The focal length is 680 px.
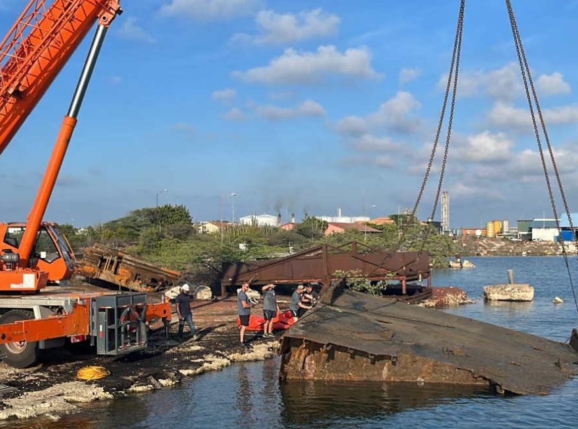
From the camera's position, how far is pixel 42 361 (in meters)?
15.1

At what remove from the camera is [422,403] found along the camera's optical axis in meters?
12.2

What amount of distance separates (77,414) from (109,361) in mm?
4399

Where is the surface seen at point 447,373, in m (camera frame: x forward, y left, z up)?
(13.45, -3.14, -3.17)

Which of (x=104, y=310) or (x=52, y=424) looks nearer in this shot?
(x=52, y=424)

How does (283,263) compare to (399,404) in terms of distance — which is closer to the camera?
(399,404)

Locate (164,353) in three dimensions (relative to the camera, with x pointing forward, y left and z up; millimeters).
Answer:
(16907, 3133, -3498)

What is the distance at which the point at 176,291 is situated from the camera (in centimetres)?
2708

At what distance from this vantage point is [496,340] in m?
16.1

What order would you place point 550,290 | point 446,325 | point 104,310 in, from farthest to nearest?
point 550,290 → point 446,325 → point 104,310

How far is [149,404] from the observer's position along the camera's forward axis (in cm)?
1209

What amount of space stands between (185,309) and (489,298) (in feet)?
71.7

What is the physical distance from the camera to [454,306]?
110 ft

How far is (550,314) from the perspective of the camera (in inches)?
1154

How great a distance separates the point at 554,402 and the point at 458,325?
494 cm

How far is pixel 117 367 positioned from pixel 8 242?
410cm

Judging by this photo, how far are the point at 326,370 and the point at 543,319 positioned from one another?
16637mm

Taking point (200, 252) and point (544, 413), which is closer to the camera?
point (544, 413)

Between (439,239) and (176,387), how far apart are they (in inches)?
2055

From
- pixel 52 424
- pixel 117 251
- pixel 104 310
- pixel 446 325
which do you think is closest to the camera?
pixel 52 424

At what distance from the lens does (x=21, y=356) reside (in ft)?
47.3

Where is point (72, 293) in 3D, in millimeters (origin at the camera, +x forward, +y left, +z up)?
(15026, 4831, -1773)

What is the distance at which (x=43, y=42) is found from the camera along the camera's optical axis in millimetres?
15949
